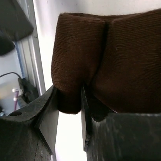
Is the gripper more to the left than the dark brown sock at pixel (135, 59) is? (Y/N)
Y
